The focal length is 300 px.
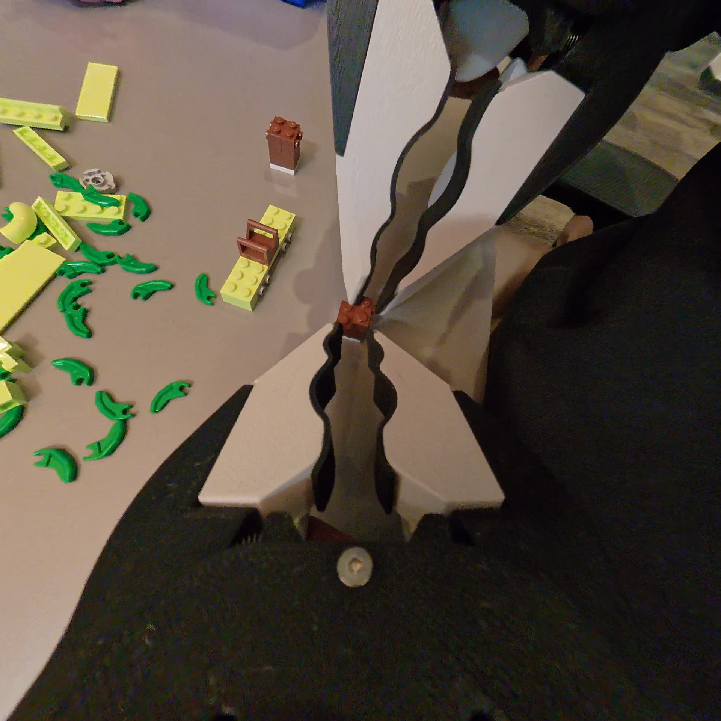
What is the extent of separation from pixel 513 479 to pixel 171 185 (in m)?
0.227

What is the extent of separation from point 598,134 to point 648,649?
0.542 feet

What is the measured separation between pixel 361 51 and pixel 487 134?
4.4 cm

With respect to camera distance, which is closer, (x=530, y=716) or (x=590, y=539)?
(x=530, y=716)

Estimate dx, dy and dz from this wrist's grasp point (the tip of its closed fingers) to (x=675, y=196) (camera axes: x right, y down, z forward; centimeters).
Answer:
(16.2, -7.0, 0.3)

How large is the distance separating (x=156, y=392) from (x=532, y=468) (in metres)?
0.155

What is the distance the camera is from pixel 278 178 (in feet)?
0.650

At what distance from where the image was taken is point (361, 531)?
0.460 feet

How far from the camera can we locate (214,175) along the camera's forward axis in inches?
7.44

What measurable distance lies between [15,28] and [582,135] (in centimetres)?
34.2

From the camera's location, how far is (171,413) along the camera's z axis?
0.141m

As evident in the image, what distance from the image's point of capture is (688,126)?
171.4 cm

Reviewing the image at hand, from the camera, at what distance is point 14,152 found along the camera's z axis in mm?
168

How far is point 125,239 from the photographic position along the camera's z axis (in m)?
0.164

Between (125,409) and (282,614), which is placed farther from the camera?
(125,409)

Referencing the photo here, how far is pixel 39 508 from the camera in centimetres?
12.1

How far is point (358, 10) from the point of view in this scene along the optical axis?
8.0 centimetres

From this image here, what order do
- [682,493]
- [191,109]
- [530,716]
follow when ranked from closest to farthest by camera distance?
1. [530,716]
2. [682,493]
3. [191,109]

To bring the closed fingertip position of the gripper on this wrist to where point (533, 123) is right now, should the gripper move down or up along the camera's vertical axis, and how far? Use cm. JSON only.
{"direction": "up", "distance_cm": 5.9}

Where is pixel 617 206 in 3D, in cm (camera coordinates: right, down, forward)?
(24.6, -14.7, 28.9)

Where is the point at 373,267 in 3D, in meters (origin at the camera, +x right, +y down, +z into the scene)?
(0.005, -0.039, 0.129)

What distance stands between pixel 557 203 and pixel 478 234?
4.638 ft

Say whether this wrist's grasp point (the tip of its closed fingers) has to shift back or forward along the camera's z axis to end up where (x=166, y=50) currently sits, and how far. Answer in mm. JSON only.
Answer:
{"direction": "forward", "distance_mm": 63}

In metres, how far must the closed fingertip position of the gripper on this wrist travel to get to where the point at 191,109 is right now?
0.198

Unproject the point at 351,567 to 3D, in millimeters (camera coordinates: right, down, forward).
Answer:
(-2, 36, 52)

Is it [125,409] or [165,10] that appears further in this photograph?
[165,10]

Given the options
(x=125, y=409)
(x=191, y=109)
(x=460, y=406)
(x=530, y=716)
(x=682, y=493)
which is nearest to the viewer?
(x=530, y=716)
